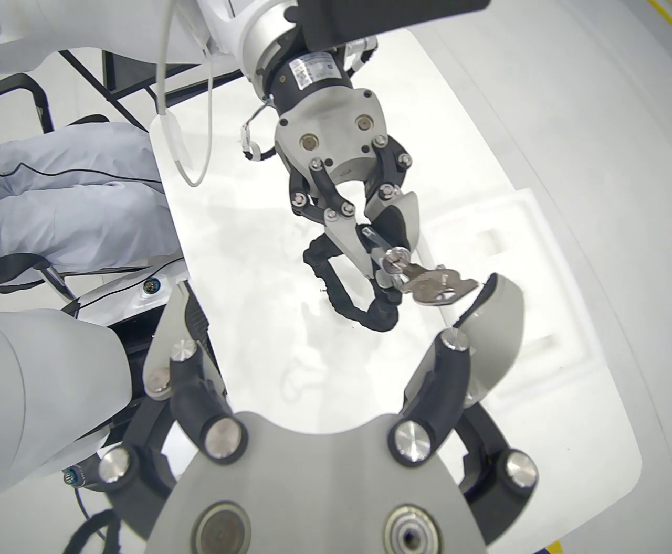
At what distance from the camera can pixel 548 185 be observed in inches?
42.16

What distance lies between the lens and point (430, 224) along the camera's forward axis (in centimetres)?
40.1

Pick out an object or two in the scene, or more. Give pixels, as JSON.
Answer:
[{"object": "black bendy cable", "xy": [357, 309]}]

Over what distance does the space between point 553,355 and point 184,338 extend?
50.8 centimetres

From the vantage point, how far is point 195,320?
102mm

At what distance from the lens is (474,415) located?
0.266 feet

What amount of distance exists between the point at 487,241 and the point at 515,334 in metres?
0.384

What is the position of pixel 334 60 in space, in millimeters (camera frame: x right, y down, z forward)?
(6, -140, 167)

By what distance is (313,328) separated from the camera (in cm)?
42.1

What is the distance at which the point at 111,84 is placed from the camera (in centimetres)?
76.6

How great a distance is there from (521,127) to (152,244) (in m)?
1.593

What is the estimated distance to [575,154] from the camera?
1091mm

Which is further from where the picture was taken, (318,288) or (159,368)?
(318,288)

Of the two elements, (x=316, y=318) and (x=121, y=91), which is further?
(x=121, y=91)

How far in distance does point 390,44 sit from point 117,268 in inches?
33.97

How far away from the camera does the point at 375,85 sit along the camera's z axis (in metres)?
0.496

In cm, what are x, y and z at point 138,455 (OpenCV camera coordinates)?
(-5.2, 5.4, 6.5)

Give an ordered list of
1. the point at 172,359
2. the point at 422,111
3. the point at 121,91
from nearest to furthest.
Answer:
the point at 172,359
the point at 422,111
the point at 121,91
